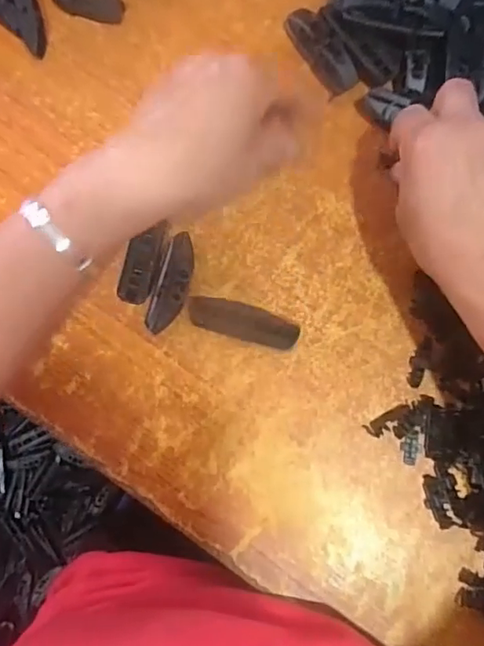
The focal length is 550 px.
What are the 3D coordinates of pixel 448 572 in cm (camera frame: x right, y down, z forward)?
(13.5, 16.4, 35.5)

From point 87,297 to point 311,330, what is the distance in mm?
160

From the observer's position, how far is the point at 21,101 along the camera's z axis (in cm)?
41.8

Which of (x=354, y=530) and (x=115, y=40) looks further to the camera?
(x=115, y=40)

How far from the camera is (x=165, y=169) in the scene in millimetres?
274

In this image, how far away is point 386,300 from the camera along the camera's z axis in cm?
39.0

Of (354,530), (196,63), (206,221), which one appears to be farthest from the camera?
(206,221)

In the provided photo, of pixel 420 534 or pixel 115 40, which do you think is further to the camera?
pixel 115 40

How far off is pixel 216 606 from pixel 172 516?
0.207ft

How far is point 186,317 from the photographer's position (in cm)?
38.3

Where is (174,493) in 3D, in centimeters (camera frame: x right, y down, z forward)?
(-4.5, 11.5, 36.1)

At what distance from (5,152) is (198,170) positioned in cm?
20.1

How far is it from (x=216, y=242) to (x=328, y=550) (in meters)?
0.224

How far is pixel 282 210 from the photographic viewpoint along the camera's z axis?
403 mm

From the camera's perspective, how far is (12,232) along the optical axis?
0.269 metres

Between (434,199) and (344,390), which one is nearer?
(434,199)

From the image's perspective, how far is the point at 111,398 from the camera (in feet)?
1.224

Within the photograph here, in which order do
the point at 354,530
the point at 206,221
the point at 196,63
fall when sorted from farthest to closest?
1. the point at 206,221
2. the point at 354,530
3. the point at 196,63

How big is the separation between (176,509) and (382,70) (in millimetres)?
342

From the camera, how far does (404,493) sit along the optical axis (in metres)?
0.363

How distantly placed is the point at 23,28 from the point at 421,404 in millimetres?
389

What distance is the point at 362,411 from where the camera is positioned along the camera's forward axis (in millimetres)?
374

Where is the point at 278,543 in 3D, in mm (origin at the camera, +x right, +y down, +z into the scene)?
(24, 146, 355)
